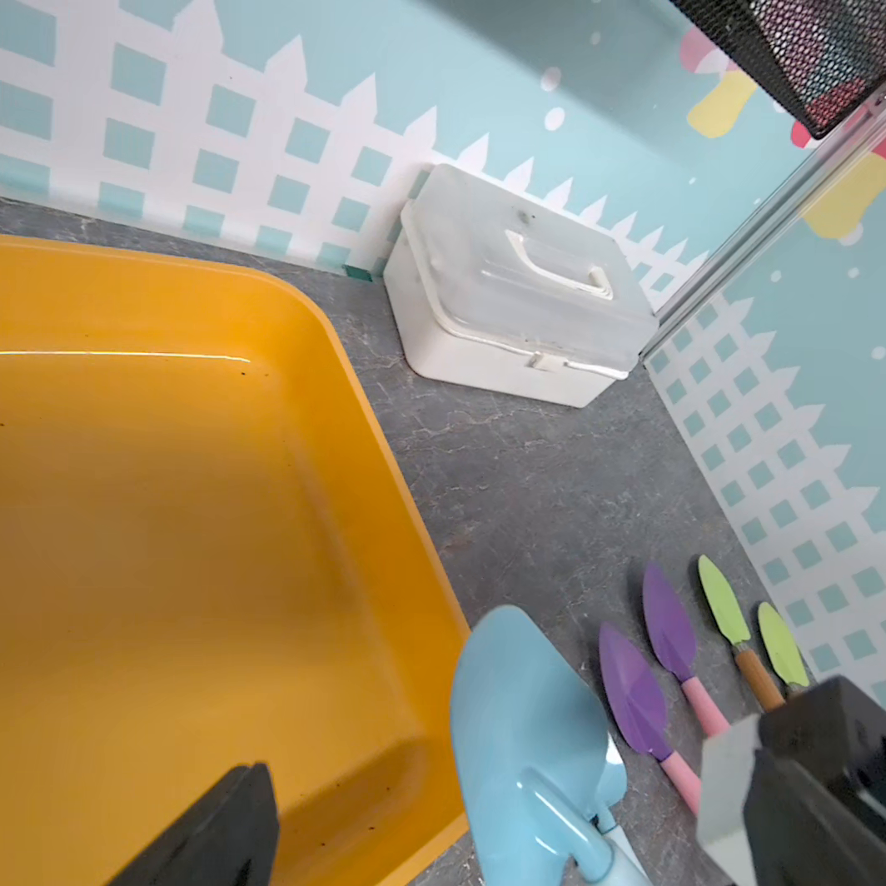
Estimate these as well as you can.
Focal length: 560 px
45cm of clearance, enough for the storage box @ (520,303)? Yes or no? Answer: Yes.
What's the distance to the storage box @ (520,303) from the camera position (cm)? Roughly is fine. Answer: 50cm.
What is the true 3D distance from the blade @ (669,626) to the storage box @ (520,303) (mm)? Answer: 330mm.
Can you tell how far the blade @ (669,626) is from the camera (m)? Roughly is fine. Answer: 0.56m.
